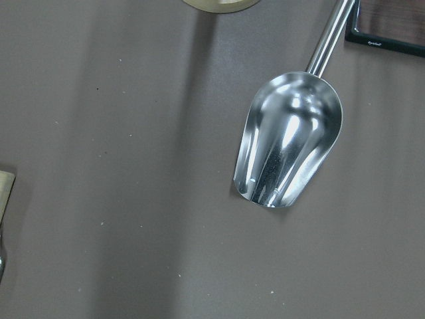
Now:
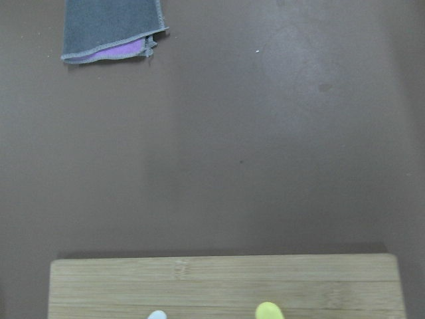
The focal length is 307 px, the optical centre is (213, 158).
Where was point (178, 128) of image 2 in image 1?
out of view
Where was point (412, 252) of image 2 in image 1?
[34, 179]
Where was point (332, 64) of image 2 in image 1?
[44, 19]
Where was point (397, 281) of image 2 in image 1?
[1, 192]
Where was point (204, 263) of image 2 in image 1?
out of view
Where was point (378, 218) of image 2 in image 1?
[22, 147]
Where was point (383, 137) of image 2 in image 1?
[53, 89]
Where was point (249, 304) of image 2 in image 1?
out of view
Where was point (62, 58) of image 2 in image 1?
out of view
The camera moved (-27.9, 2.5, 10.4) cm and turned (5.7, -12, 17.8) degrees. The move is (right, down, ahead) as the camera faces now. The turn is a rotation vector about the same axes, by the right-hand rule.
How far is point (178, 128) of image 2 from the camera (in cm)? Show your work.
In image 1: out of view, so can't triangulate
Estimated depth: about 33.7 cm
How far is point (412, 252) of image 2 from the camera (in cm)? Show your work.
In image 1: (34, 179)
Lens distortion: small
Without the rotation = (34, 179) rotated by (-5.7, 12, -17.8) degrees = (126, 247)
Shift in x = 126 - 412 = -286 px
Pixels from centre = 126 - 213 = -87 px
Depth = (focal length * move right - pixels from centre * move ahead) / shift = (307 * (-27.9) - (-87) * 10.4) / (-286) = (-8565.3 - (-904.8)) / (-286) = -7660.5 / (-286) = 26.8 cm
